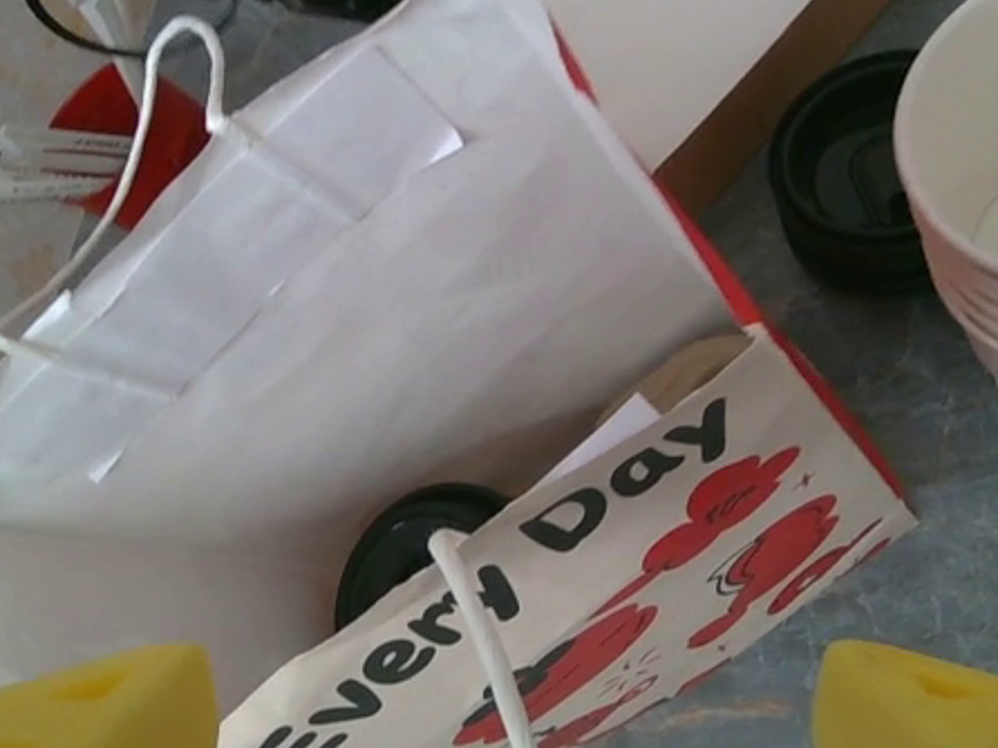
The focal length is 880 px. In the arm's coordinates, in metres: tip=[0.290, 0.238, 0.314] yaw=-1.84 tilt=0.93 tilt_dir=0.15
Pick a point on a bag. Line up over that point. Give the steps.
Bag: at (303, 292)
Where the gripper would land: (881, 682)
Error right in the image ≈ -0.111 m
Error up in the image ≈ 0.103 m
Image right, in the arm's axes = (cos(yaw), sin(yaw)) = (cos(-1.84), sin(-1.84)) = (-0.266, -0.964)
Image up, in the arm's axes = (-sin(yaw), cos(yaw)) = (0.964, -0.266)
Move = error right × image right + error up × image up = -0.111 × (-0.266, -0.964) + 0.103 × (0.964, -0.266) = (0.129, 0.080) m
Target = tip + move = (0.290, 0.238) + (0.129, 0.080) = (0.419, 0.318) m
Distance to move = √(0.129² + 0.080²) = 0.152 m
Lined up before moving (within 0.02 m)? 0.152 ≥ 0.02, so no
